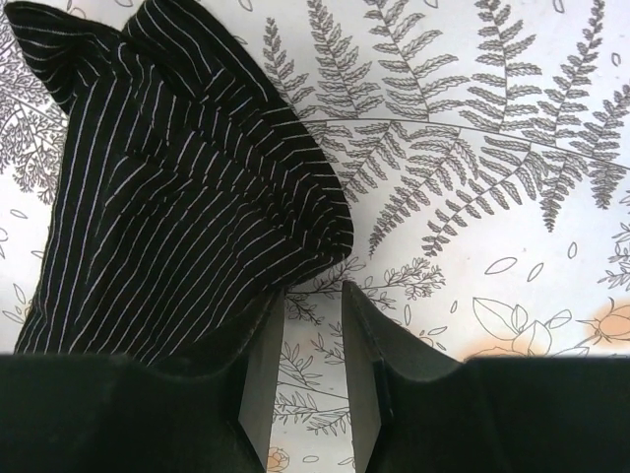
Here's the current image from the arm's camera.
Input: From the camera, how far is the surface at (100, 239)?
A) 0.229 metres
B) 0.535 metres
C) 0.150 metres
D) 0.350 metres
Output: C)
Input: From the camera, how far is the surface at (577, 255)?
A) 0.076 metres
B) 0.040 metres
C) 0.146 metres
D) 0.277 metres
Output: C)
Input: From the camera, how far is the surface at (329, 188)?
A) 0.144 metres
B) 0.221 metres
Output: A)
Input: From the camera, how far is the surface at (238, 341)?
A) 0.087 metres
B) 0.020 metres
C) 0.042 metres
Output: A)
